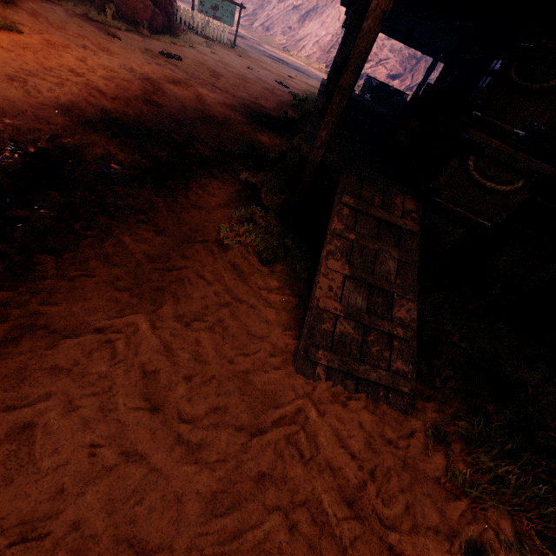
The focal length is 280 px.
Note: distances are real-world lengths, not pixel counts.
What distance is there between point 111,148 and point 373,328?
4.08 metres

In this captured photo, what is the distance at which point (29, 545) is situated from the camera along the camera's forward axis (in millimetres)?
1179

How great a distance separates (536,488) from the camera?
2049 mm

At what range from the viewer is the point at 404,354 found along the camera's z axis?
8.38 ft

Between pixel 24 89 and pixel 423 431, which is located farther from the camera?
pixel 24 89

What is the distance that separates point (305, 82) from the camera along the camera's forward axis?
1869cm

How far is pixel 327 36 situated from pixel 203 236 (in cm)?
5067

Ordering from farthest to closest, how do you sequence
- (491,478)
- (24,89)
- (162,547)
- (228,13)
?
(228,13) > (24,89) > (491,478) > (162,547)

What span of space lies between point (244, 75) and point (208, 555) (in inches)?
600

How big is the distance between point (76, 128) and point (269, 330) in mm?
4056

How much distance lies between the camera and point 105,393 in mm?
1703

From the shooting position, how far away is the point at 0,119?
11.3 ft

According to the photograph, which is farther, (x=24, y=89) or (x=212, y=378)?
(x=24, y=89)

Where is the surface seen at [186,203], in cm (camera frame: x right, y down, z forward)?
(-115, -93, 348)

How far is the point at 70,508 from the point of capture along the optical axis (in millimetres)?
1306

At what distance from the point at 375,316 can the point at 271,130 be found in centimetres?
638

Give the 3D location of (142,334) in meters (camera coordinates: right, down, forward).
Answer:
(-1.00, 0.41, 2.04)

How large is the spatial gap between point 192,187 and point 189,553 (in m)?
3.64

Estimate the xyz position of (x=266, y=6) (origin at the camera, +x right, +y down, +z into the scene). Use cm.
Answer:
(-221, -5127, 5250)

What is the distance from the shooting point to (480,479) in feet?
6.75

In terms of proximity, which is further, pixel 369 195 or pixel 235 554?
pixel 369 195

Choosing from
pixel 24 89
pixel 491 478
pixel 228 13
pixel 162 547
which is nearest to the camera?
pixel 162 547

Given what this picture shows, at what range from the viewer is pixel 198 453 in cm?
164
